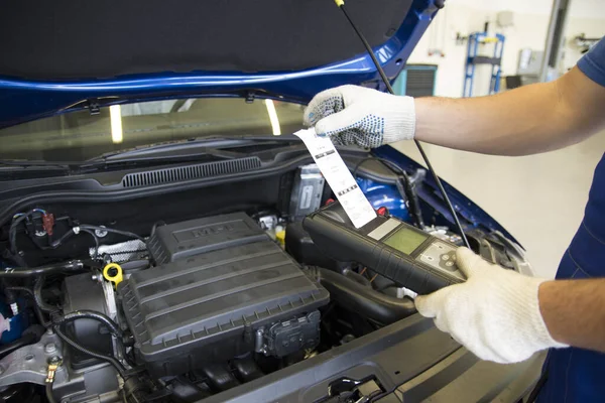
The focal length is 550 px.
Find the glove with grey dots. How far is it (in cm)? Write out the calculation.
Pixel: (361, 116)
Endpoints: (305, 112), (414, 121)
Apparent size = √((414 - 305)² + (121 - 112)²) = 109 px
Actual size ≈ 18.1 cm
Distance from the camera = focal length × actual size / apparent size = 550 × 18.1 / 109 = 91.3 cm
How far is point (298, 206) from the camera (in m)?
1.204
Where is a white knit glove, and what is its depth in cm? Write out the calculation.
Pixel: (490, 310)
Endpoints: (417, 296), (565, 345)
Apparent size = √((565 - 417)² + (345 - 296)²) = 156 px
Actual size ≈ 18.6 cm
Distance from the camera = focal length × actual size / apparent size = 550 × 18.6 / 156 = 65.6 cm
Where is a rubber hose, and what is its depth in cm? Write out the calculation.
Pixel: (363, 298)
Endpoints: (311, 273), (409, 315)
Apparent size = √((409 - 311)² + (315 - 273)²) = 107 px
Actual size ≈ 18.4 cm
Distance from the camera = focal length × actual size / apparent size = 550 × 18.4 / 107 = 94.6 cm
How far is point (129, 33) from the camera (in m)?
0.915
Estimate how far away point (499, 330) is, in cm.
64.5
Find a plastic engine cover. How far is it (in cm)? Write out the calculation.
Pixel: (213, 293)
Endpoints: (130, 325), (293, 261)
Apparent size = √((293 - 130)² + (325 - 261)²) = 175 px
Actual size ≈ 26.8 cm
Distance from the camera = focal length × actual size / apparent size = 550 × 26.8 / 175 = 84.2 cm
